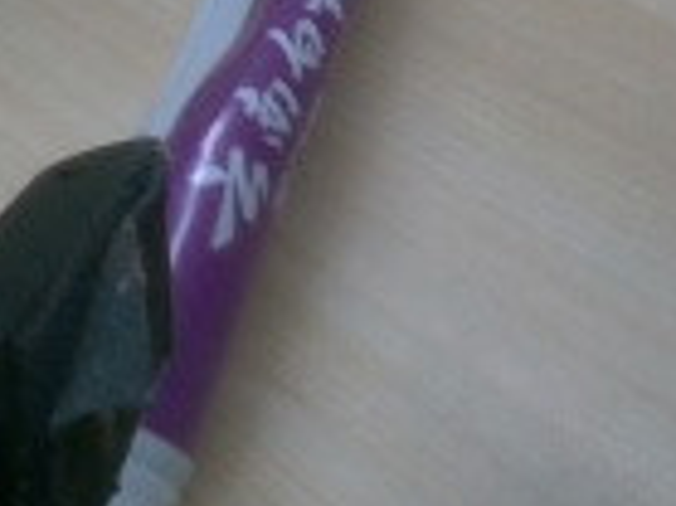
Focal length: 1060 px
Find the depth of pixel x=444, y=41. Close to 19.4 cm.
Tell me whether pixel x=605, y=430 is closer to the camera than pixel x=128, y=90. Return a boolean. True
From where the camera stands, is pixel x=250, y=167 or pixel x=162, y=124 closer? The closer one is pixel x=250, y=167.
